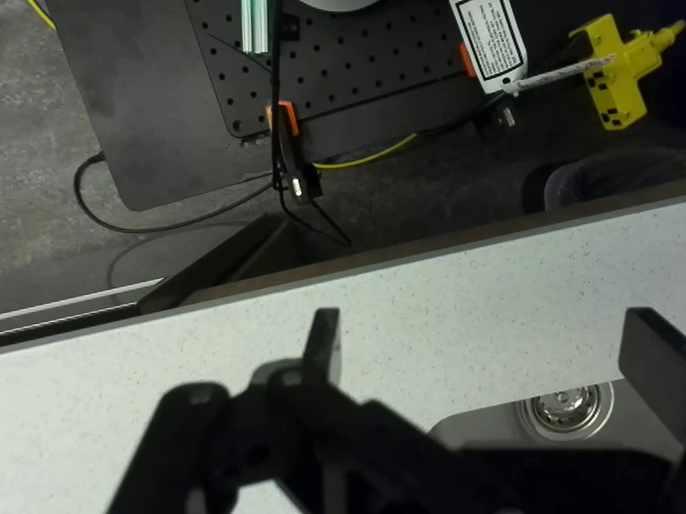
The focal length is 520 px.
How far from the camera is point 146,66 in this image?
1.844 ft

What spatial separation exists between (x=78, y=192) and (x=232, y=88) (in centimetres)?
103.3

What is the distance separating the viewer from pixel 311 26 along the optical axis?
1.758 feet

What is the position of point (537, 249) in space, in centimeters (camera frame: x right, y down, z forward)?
(17.2, -0.7, 45.2)

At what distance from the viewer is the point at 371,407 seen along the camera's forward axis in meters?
0.098

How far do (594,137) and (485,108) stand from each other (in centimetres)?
95.5

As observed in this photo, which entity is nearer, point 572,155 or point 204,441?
point 204,441

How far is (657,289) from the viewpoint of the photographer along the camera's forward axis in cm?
45.3

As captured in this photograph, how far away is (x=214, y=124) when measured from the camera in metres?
0.572

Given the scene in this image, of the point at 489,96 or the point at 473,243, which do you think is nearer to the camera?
the point at 473,243

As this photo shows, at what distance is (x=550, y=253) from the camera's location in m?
0.452

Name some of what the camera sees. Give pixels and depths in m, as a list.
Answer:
- yellow power adapter (621, 72): 0.493 m
- steel sink (481, 427): 0.662 m
- pale speckled countertop (489, 315): 0.467 m

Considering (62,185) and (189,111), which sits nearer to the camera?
(189,111)

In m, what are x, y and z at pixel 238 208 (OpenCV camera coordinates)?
(-0.274, -0.129, 1.401)

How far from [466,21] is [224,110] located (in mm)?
258

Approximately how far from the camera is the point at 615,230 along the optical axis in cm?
44.4

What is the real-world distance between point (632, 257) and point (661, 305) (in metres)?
0.054

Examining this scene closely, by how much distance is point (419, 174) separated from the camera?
136.4 centimetres
